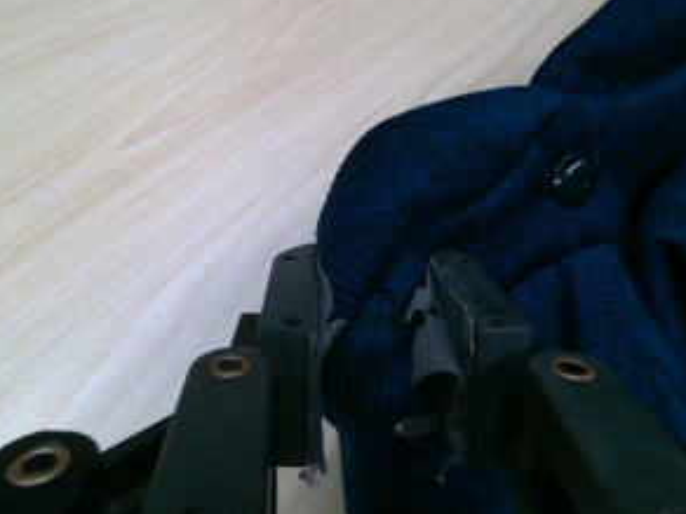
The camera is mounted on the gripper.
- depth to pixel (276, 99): 223 mm
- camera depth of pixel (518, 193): 92 mm
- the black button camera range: 96 mm
